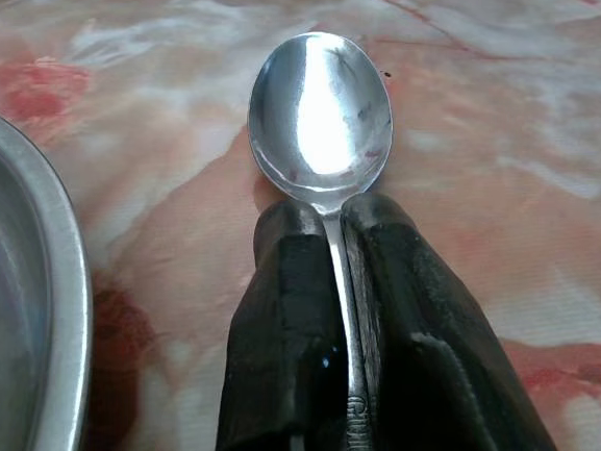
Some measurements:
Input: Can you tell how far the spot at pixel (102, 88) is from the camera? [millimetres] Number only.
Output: 159
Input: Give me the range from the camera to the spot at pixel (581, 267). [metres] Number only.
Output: 0.110
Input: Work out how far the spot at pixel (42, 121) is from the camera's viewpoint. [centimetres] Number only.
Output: 14.5
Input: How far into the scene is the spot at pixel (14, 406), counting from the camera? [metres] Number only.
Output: 0.085
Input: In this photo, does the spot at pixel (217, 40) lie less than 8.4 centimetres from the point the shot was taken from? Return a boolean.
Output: false
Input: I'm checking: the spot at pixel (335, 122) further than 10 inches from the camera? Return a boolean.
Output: false
